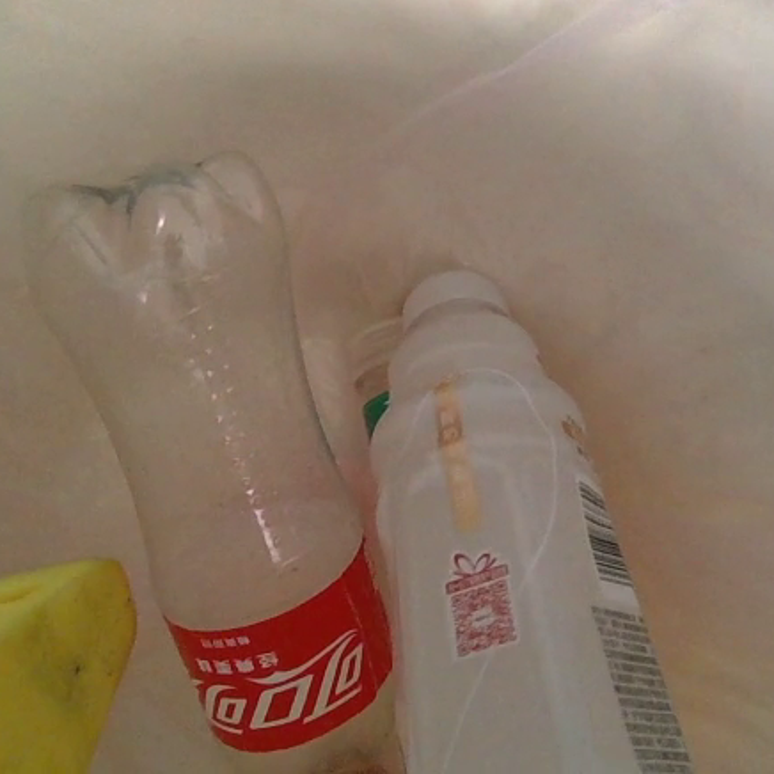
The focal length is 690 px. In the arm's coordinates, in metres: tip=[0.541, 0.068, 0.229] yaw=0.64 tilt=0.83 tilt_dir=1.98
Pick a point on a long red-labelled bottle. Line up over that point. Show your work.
Long red-labelled bottle: at (162, 268)
Spot straight below the gripper: (379, 589)
Gap right in the image: about -0.064 m
Gap up in the image: about 0.079 m
Image right, in the arm's axes = (cos(yaw), sin(yaw)) = (cos(0.64), sin(0.64)) = (0.802, 0.597)
Image up, in the arm's axes = (-sin(yaw), cos(yaw)) = (-0.597, 0.802)
Move = gap right * image right + gap up * image up = -0.064 * (0.802, 0.597) + 0.079 * (-0.597, 0.802) = (-0.098, 0.025) m
Target = tip + move = (0.541, 0.068) + (-0.098, 0.025) = (0.443, 0.093) m
Distance to move = sqrt((-0.098)^2 + 0.025^2) = 0.101 m
Already lined up (within 0.02 m)? 0.101 >= 0.02, so no
